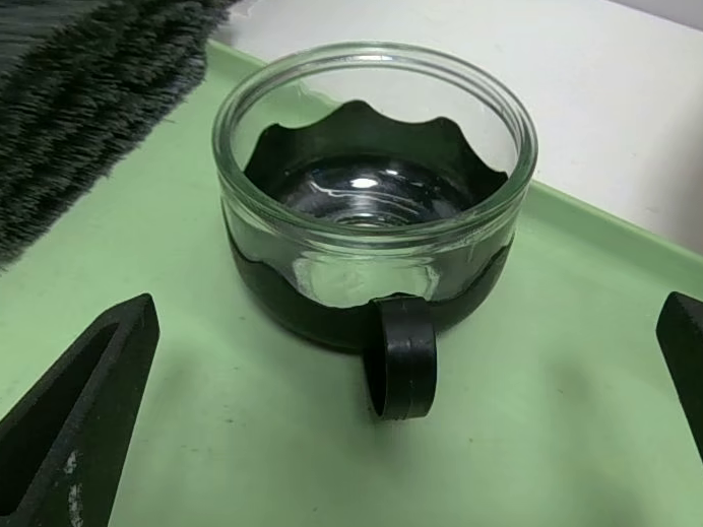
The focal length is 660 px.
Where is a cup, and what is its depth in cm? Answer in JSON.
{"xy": [377, 139], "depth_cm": 19.3}
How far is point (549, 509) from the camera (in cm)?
16.4
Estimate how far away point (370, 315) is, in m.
0.15
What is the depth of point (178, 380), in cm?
18.2
